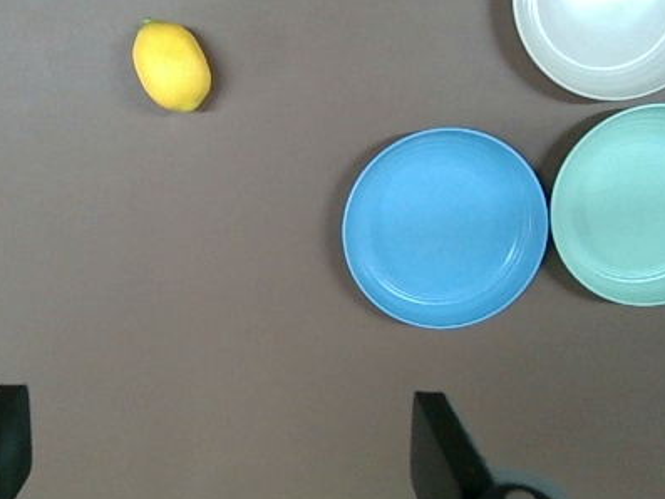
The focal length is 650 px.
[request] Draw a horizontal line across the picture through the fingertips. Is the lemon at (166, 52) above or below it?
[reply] Above
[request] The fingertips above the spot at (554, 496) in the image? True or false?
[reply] True
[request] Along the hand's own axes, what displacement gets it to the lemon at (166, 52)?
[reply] Left: 75 mm, up: 136 mm, forward: 418 mm
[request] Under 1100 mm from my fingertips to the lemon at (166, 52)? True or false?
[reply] True
